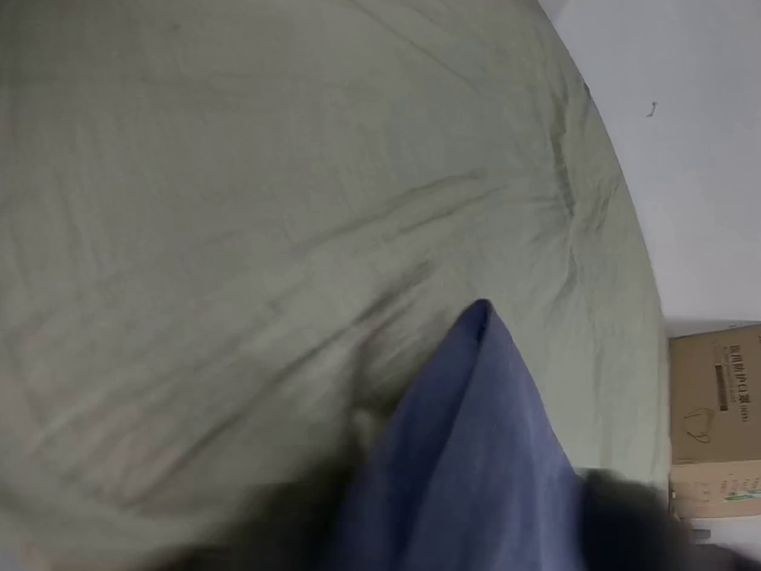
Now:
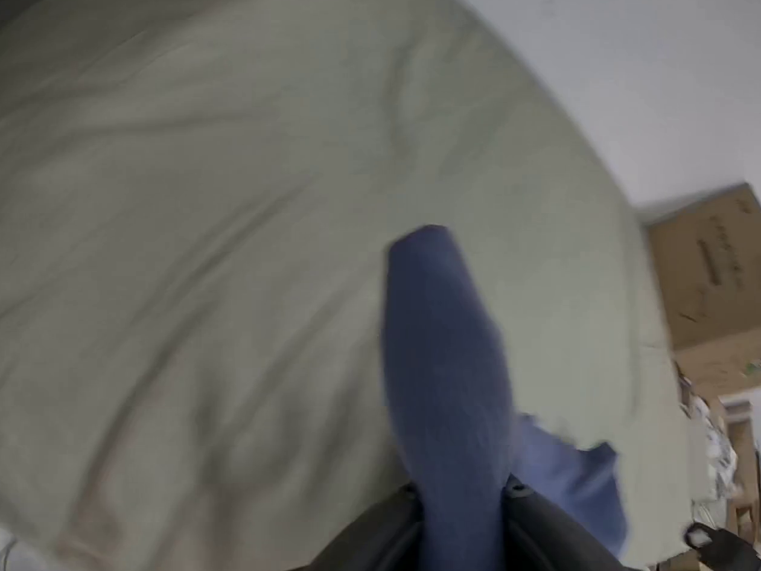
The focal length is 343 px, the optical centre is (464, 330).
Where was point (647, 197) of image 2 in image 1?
[677, 313]
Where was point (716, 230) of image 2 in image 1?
[733, 359]
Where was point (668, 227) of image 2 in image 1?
[688, 345]
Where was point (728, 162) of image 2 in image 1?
[754, 298]
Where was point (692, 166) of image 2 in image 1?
[729, 295]
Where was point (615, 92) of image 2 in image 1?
[687, 208]
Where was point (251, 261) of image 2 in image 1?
[463, 232]
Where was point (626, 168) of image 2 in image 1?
[670, 281]
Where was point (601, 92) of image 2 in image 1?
[675, 204]
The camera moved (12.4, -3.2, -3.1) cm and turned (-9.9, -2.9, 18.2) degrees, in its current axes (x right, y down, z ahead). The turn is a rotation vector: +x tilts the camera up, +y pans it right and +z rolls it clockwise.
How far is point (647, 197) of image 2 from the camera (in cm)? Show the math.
Same point in image 1: (677, 313)
Lens distortion: too large to triangulate
Depth by eye ≈ 114.4 cm
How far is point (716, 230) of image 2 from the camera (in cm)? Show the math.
Same point in image 1: (733, 359)
Lens distortion: too large to triangulate
Depth by eye ≈ 101.5 cm
